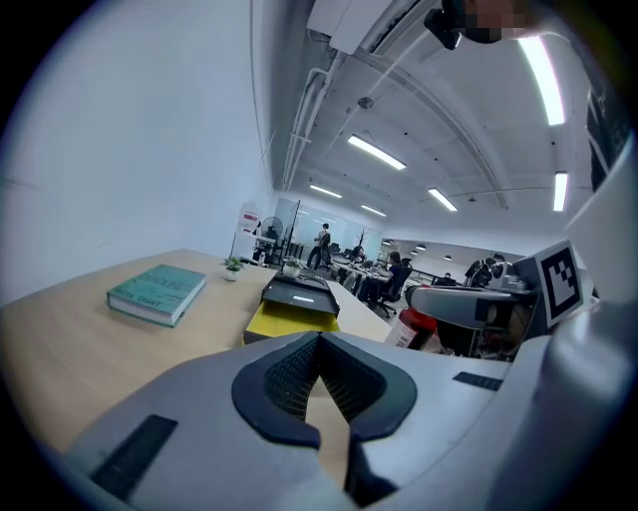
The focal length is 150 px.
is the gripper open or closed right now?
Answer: tips slightly open
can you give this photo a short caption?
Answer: robot gripper over an office desk
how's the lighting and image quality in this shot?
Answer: it's brightly lit by ceiling lights, with strong fisheye distortion and dark corners.
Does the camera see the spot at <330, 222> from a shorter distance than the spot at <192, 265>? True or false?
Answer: false
